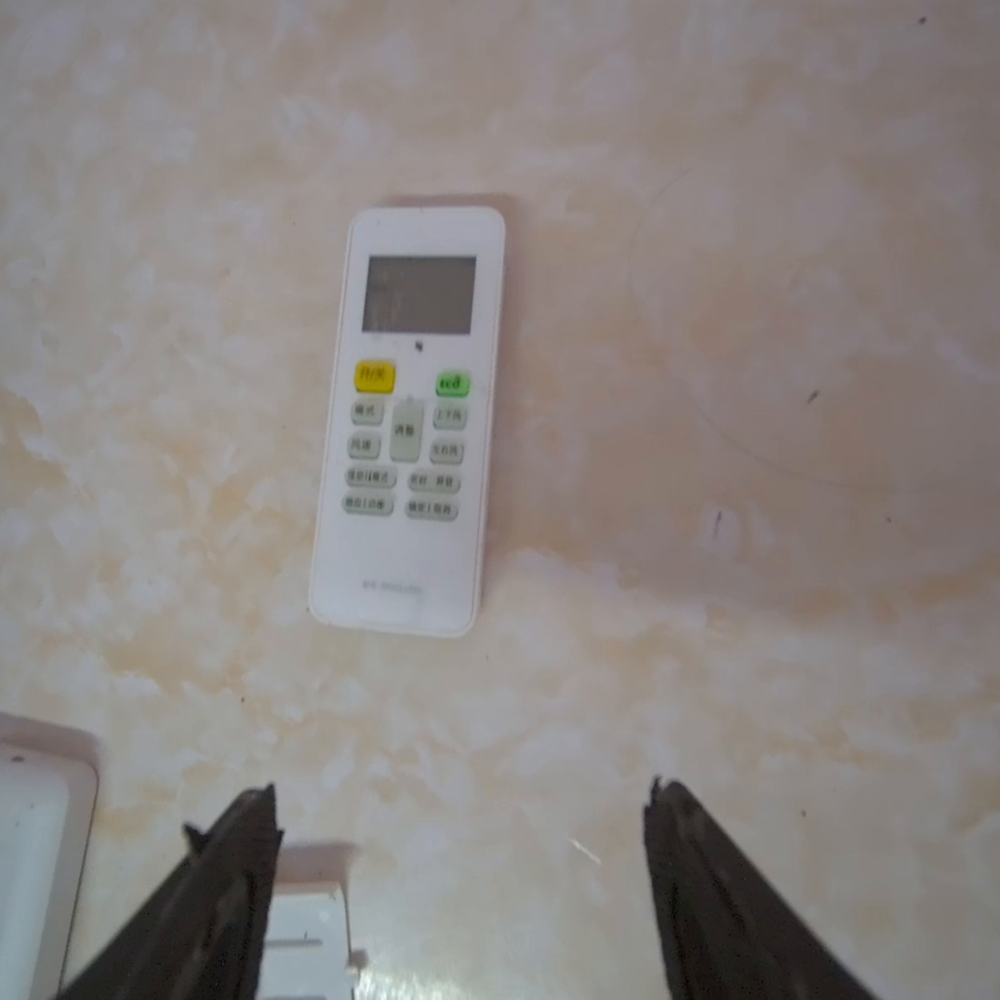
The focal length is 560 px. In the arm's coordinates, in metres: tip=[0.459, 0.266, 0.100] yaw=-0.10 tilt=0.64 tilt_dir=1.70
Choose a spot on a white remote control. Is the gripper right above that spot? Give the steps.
White remote control: at (400, 529)
Where the gripper would land: (493, 713)
Gap right in the image ≈ -0.026 m
Gap up in the image ≈ 0.054 m
Image right, in the arm's axes = (cos(yaw), sin(yaw)) = (cos(-0.10), sin(-0.10)) = (0.995, -0.100)
Image up, in the arm's axes = (-sin(yaw), cos(yaw)) = (0.100, 0.995)
Move = gap right × image right + gap up × image up = -0.026 × (0.995, -0.100) + 0.054 × (0.100, 0.995) = (-0.020, 0.056) m
Target = tip + move = (0.459, 0.266) + (-0.020, 0.056) = (0.439, 0.322) m
Length of the move = √((-0.020)² + 0.056²) = 0.059 m
Lined up (within 0.02 m)? 0.059 ≥ 0.02, so no
